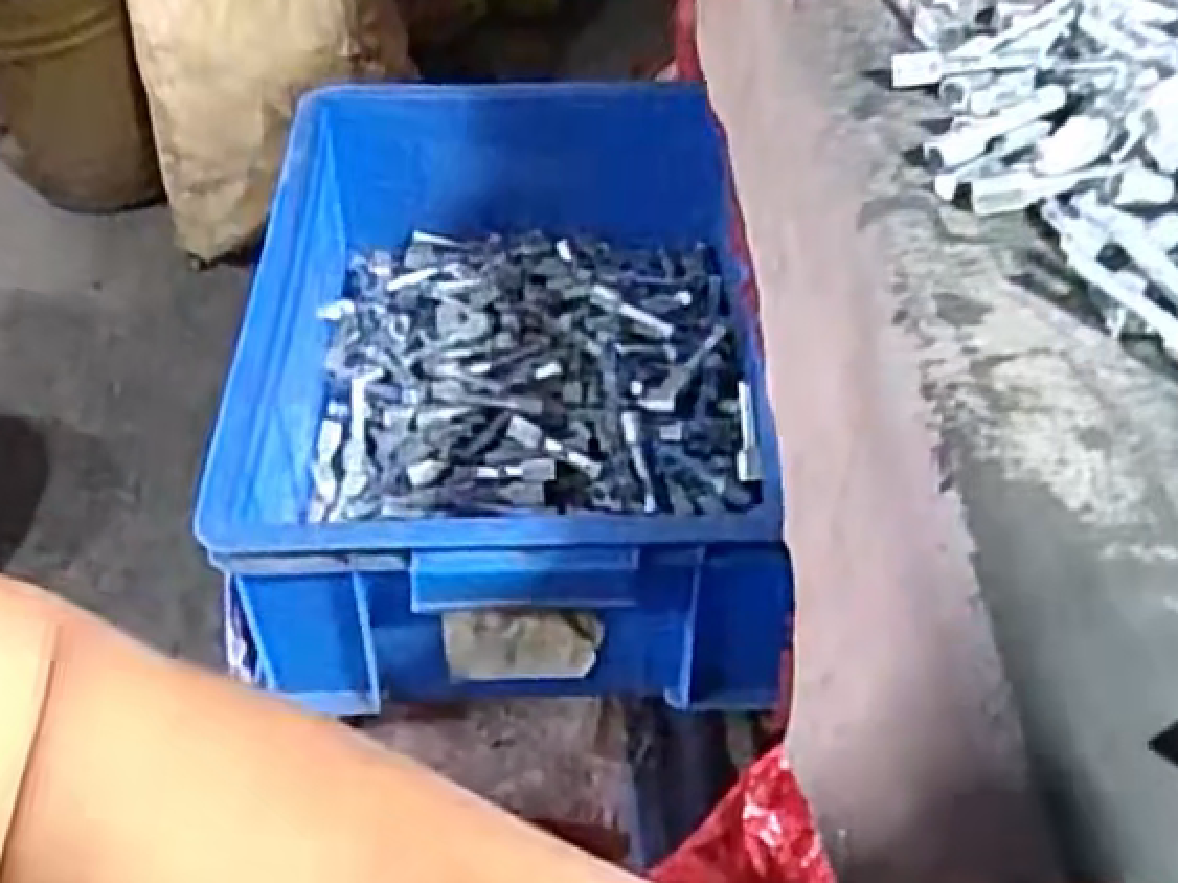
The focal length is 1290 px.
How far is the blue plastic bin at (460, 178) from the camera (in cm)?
76.1
